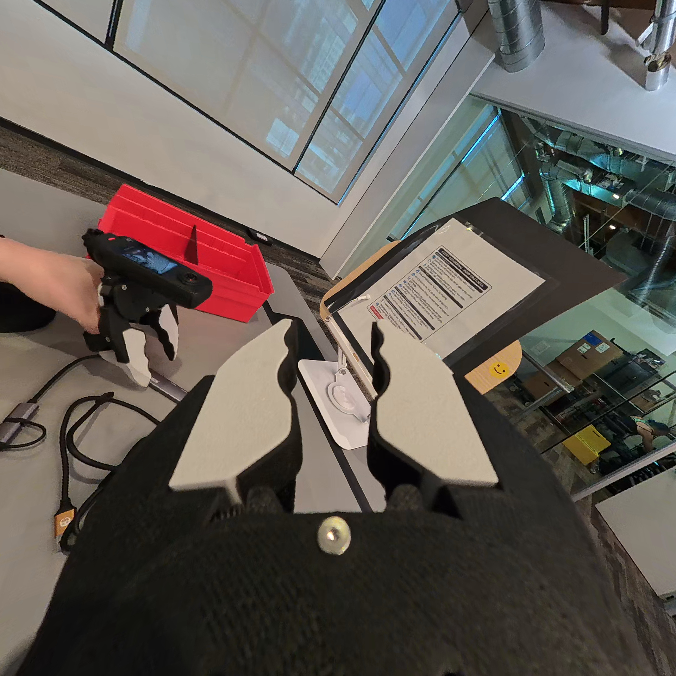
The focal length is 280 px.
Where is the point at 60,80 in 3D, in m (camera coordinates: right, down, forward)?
(-1.817, -1.691, 1.859)

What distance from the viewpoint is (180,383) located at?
425mm

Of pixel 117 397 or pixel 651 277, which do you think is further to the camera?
pixel 651 277

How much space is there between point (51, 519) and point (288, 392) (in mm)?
307

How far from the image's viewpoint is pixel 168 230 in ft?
2.030

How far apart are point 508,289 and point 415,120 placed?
360.8 centimetres

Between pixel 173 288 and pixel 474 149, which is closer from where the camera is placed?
pixel 173 288

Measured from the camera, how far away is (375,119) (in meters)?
3.045

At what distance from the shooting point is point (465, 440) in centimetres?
7.2

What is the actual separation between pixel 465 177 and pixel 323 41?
9.061 ft

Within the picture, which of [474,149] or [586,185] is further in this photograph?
[474,149]

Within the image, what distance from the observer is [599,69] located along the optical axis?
7.211 feet

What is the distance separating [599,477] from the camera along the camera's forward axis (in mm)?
4344

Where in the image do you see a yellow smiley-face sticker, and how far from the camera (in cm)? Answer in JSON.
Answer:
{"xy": [498, 370], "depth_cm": 41.5}

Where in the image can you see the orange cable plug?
[64, 521]

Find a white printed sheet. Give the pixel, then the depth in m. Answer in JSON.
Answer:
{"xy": [435, 289], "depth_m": 0.499}

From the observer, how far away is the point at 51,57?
1783 millimetres

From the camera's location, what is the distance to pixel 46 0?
1664mm

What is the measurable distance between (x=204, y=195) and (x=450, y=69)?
280.7 centimetres

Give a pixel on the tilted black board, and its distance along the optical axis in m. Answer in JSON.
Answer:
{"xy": [548, 256], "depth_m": 0.482}

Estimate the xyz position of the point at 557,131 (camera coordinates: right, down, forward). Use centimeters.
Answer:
(235.0, -221.0, 304.1)
